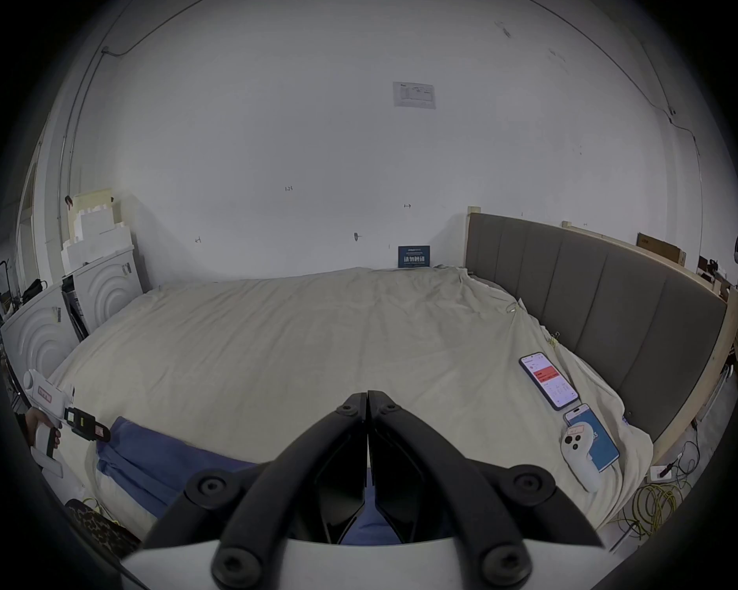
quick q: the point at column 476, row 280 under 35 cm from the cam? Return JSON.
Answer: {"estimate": false}
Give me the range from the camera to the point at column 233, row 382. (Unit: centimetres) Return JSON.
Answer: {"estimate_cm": 41.6}
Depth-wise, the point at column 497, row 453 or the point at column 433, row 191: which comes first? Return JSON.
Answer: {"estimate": "point at column 497, row 453"}
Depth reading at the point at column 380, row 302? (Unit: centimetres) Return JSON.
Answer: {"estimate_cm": 76.4}
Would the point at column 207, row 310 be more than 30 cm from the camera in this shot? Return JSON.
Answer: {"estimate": true}
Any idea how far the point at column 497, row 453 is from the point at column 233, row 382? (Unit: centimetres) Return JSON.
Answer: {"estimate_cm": 53.5}
